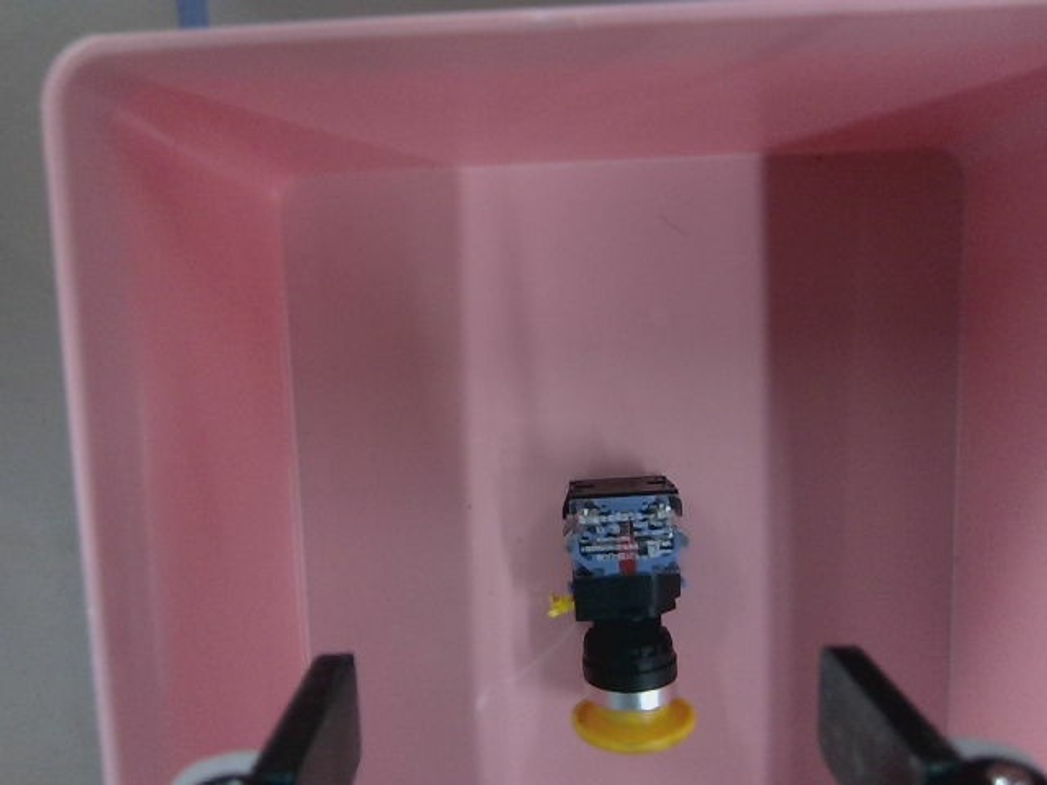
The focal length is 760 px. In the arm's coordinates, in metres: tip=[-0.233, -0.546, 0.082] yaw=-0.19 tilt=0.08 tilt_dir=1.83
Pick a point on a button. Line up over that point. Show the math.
Button: pixel (629, 614)
Spot straight below the gripper: (577, 592)
Gap right in the image ≈ 0.014 m
Gap up in the image ≈ -0.006 m
Image right, in the arm's axes = (cos(yaw), sin(yaw)) = (cos(-0.19), sin(-0.19)) = (0.982, -0.189)
Image up, in the arm's axes = (-sin(yaw), cos(yaw)) = (0.189, 0.982)
Move = gap right · image right + gap up · image up = 0.014 · (0.982, -0.189) + (-0.006) · (0.189, 0.982) = (0.013, -0.009) m
New position = tip + move = (-0.233, -0.546) + (0.013, -0.009) = (-0.220, -0.555) m
Distance to move = √(0.013² + (-0.009)²) = 0.016 m
Lined up before the move (within 0.02 m)? 0.016 < 0.02, so yes
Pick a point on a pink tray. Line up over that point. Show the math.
Pink tray: pixel (82, 408)
Spot straight below the gripper: (577, 592)
Gap right in the image ≈ -0.104 m
Gap up in the image ≈ 0.057 m
Image right, in the arm's axes = (cos(yaw), sin(yaw)) = (cos(-0.19), sin(-0.19)) = (0.982, -0.189)
Image up, in the arm's axes = (-sin(yaw), cos(yaw)) = (0.189, 0.982)
Move = gap right · image right + gap up · image up = -0.104 · (0.982, -0.189) + 0.057 · (0.189, 0.982) = (-0.091, 0.076) m
New position = tip + move = (-0.233, -0.546) + (-0.091, 0.076) = (-0.324, -0.470) m
Distance to move = √((-0.091)² + 0.076²) = 0.119 m
Lined up before the move (within 0.02 m)? 0.119 ≥ 0.02, so no
